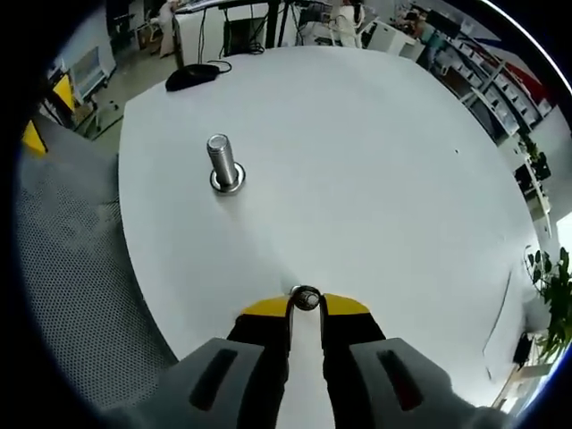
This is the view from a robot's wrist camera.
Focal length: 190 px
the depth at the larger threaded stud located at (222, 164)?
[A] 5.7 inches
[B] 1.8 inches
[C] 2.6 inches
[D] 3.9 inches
A
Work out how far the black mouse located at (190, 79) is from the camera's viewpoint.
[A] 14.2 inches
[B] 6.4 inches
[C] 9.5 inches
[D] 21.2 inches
C
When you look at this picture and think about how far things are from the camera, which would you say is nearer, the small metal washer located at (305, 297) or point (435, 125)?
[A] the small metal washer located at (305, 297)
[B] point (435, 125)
A
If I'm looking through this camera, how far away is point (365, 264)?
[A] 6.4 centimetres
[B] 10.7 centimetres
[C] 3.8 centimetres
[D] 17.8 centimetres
D
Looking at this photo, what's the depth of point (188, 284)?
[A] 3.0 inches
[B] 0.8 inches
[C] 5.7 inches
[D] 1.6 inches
C
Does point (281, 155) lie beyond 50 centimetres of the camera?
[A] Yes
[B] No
B
